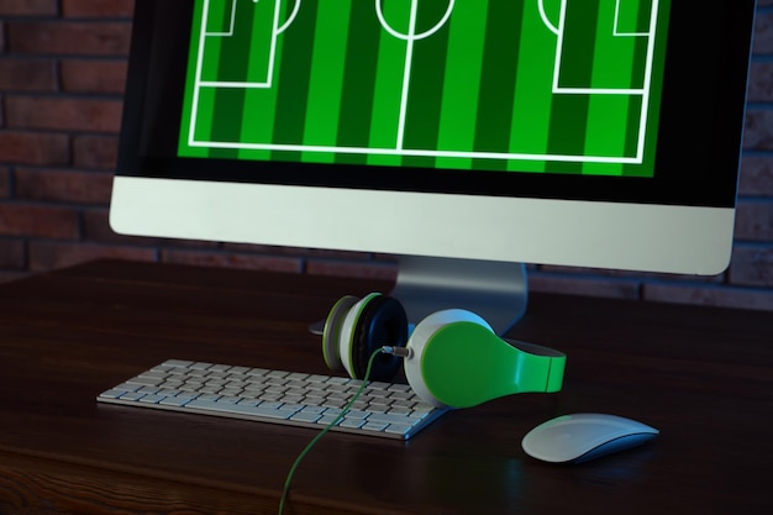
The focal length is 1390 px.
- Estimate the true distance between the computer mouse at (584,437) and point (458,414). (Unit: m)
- 0.13m
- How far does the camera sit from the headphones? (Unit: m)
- 1.02m
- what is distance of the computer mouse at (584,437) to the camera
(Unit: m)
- 0.95m
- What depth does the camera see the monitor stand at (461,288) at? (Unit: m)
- 1.37m
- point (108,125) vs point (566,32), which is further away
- point (108,125)
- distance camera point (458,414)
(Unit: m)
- 1.06m
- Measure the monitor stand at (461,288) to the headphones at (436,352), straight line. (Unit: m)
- 0.36m
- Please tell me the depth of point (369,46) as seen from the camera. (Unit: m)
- 1.28m
